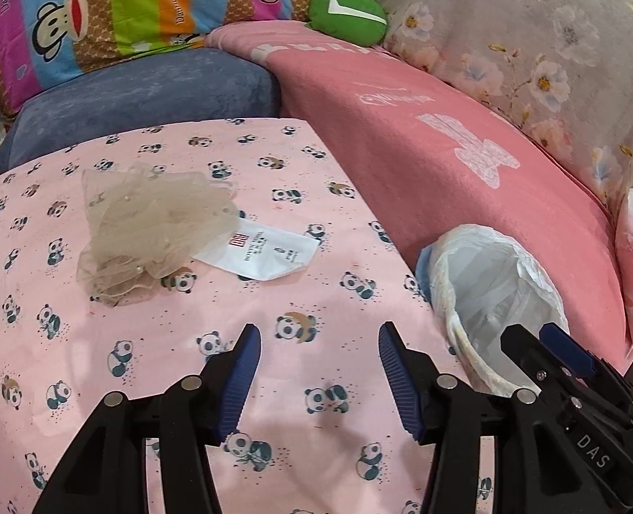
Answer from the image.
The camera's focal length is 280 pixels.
distance camera the pink panda-print table at (317,296) -> about 26.0 centimetres
Which sits closer to the camera, the pink blanket at (454,140) or the green round cushion at (346,15), in this frame? -> the pink blanket
Estimate the true distance between the white paper tag at (262,250) and the surface at (397,151). -> about 34.4 centimetres
Estimate the real-world distance between the pink blanket at (454,140) and the green round cushion at (346,15). -> about 87.2 centimetres
Determine whether the surface at (397,151) is positioned farther from the camera than the white-lined trash bin at (494,277). Return a boolean. -> true
From the camera's point of view, is the white paper tag at (262,250) or the surface at (475,37) farther away? -> the surface at (475,37)
If I'm looking through this camera, how far away is the blue cushion at (143,95)? -> about 46.0 centimetres
depth of the surface at (410,204) -> about 49.8 centimetres
